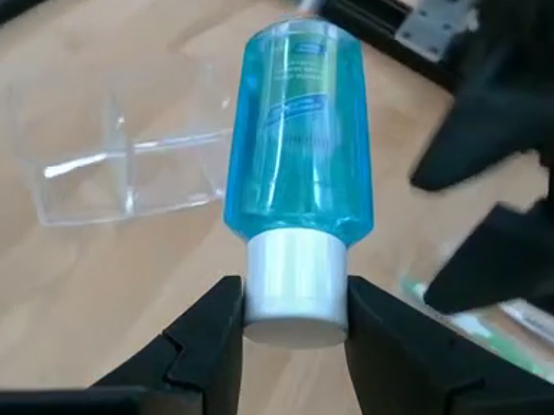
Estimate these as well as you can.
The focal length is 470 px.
**Please report the distance between the lens and the spot at pixel (383, 230). (Unit: m) Roughly is fine.**
0.38 m.

**Looking at this photo, what's the depth of the spot at pixel (343, 351), in m? Roughly is fine.**
0.31 m.

**What's nearer the camera in this picture, the spot at pixel (472, 207) or the spot at pixel (26, 160)?**
The spot at pixel (26, 160).

**Range to the spot at pixel (120, 29), in m? Roughly is fine.**
0.42 m.

**From where this photo was taken, how far away is the spot at pixel (48, 89), in m? Roughly is fine.**
0.36 m.

**How far back from the lens is the spot at pixel (504, 269), in m? Roughly is fine.**
0.17 m.

**From the spot at pixel (504, 269), how far is the spot at pixel (120, 29), in m? Roughly is fine.**
0.38 m.

